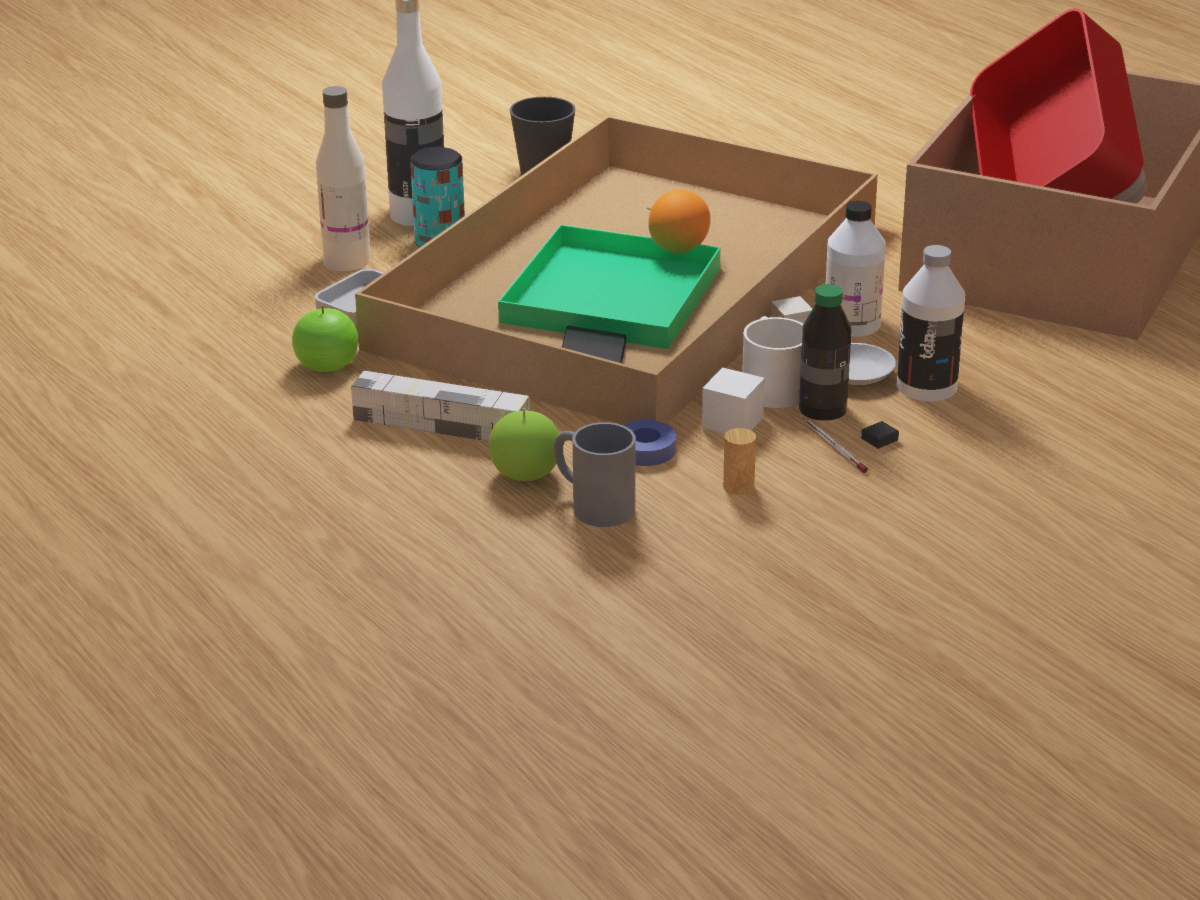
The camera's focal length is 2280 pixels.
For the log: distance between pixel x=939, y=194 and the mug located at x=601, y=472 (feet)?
Approx. 2.1 feet.
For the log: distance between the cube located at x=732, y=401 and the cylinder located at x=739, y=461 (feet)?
Approx. 0.4 feet.
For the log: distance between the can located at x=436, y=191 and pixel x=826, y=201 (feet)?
Approx. 1.7 feet.
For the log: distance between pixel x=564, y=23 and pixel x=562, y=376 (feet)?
Approx. 4.0 feet.
